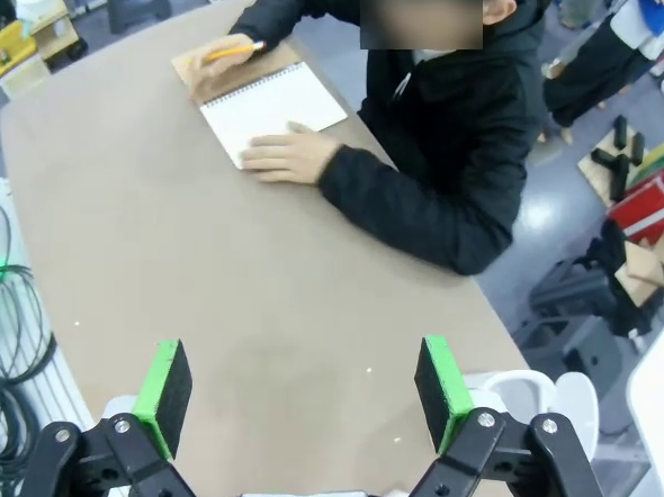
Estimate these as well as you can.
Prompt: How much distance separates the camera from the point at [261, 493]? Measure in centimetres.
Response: 47.7 centimetres.

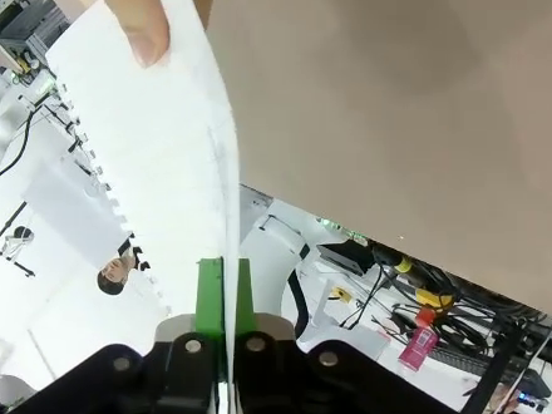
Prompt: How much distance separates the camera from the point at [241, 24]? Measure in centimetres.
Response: 35.3 centimetres.

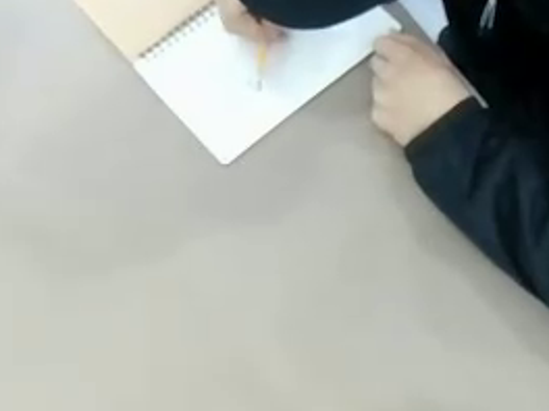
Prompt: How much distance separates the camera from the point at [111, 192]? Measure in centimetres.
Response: 66.4 centimetres.

